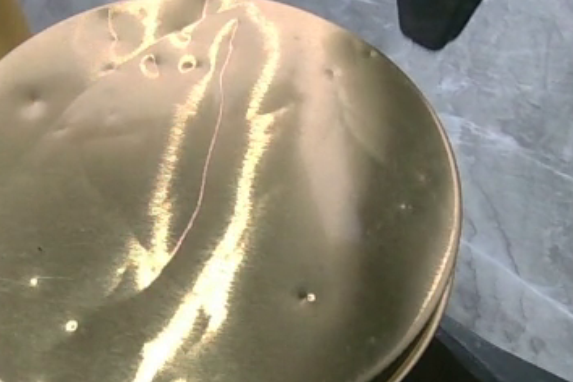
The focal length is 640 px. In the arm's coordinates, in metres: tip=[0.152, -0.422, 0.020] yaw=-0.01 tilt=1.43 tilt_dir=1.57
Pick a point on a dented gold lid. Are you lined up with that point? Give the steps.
Dented gold lid: at (188, 217)
Spot straight below the gripper: (220, 305)
Offset right in the picture: about 0.000 m
Offset up in the picture: about -0.014 m (measured parallel to the ground, though from here the point appears above the landing spot)
Picture right, in the arm's axes = (cos(yaw), sin(yaw)) = (cos(-0.01), sin(-0.01)) = (1.000, -0.010)
Picture up, in the arm's axes = (-sin(yaw), cos(yaw)) = (0.010, 1.000)
Move = offset right * picture right + offset up * picture up = 0.000 * (1.000, -0.010) + (-0.014) * (0.010, 1.000) = (0.000, -0.014) m
Goal = tip + move = (0.152, -0.422) + (0.000, -0.014) = (0.152, -0.436) m
Length of the move = sqrt(0.000^2 + (-0.014)^2) = 0.014 m
Lined up (within 0.02 m)? 0.014 < 0.02, so yes
